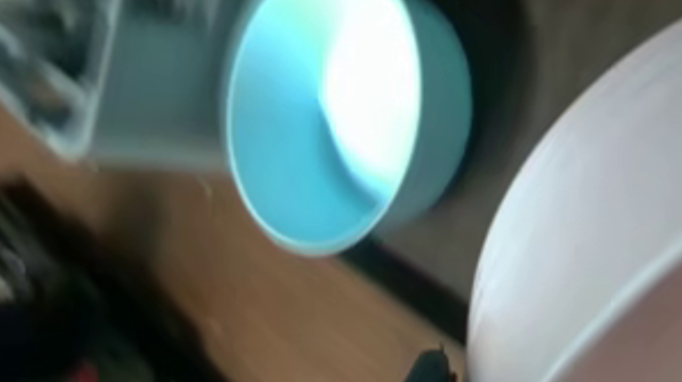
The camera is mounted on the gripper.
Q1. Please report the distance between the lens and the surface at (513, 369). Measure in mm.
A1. 74 mm

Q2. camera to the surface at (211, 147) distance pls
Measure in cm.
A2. 37.5 cm

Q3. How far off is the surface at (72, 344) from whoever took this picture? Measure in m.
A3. 0.491 m

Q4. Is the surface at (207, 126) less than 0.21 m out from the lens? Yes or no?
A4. no

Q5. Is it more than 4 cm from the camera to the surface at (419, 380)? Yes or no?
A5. yes

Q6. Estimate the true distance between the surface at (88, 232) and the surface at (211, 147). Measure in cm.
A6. 22.3 cm

